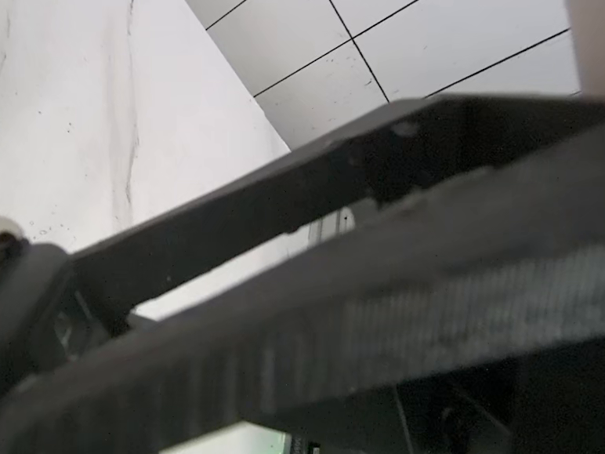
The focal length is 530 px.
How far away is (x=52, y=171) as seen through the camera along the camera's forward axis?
253 millimetres

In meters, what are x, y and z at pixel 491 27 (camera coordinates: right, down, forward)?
(0.143, -0.153, 0.493)

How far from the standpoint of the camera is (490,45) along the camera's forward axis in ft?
1.649

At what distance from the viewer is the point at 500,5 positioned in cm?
48.3

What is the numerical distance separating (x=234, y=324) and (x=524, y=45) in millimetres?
505

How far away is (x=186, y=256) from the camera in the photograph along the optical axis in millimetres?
87

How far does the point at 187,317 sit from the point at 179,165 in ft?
1.050

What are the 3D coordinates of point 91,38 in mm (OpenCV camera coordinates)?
(-134, -113, 315)

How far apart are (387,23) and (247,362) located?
484 mm

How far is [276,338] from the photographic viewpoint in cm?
5.0

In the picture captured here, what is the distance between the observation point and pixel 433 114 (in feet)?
0.331

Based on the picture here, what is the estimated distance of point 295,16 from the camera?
0.497 m

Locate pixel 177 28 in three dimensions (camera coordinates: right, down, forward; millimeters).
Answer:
(-103, -152, 421)

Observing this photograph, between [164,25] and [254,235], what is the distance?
14.24 inches

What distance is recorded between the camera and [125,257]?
8.3cm

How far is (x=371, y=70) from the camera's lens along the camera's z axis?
0.522 metres
